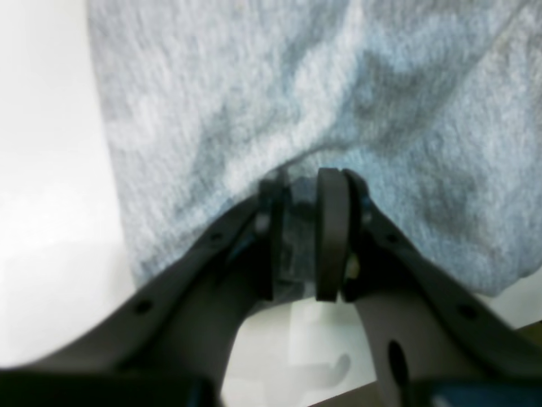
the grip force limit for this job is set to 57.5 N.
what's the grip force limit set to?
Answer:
the grip force limit is 57.5 N.
What's the z-distance of the spot at pixel (x=340, y=85) from the camera in cm?
Answer:
10.9cm
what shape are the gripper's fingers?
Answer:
long and tapered
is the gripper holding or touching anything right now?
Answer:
it looks like the fingers are pinching a fold of grey-blue fabric.
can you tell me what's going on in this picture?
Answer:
a black two-fingered gripper is reaching in at a piece of heathered grey-blue fabric lying on a white surface.
